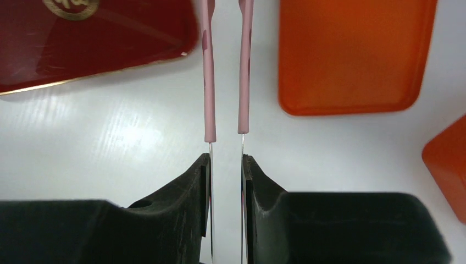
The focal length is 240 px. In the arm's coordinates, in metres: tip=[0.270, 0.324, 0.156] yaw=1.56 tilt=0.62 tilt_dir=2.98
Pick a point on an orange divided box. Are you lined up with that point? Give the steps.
Orange divided box: pixel (444, 153)
Going straight down, the gripper lands at: (220, 115)
Error right in the image ≈ 0.293 m
Error up in the image ≈ -0.053 m
Image right, in the arm's axes = (cos(yaw), sin(yaw)) = (cos(1.56), sin(1.56)) = (0.011, 1.000)
Image up, in the arm's axes = (-sin(yaw), cos(yaw)) = (-1.000, 0.011)
Move = error right × image right + error up × image up = 0.293 × (0.011, 1.000) + (-0.053) × (-1.000, 0.011) = (0.056, 0.292) m
New position = tip + move = (0.270, 0.324) + (0.056, 0.292) = (0.326, 0.616) m
Distance to move = √(0.056² + 0.292²) = 0.297 m
Lined up (within 0.02 m)? 0.297 ≥ 0.02, so no
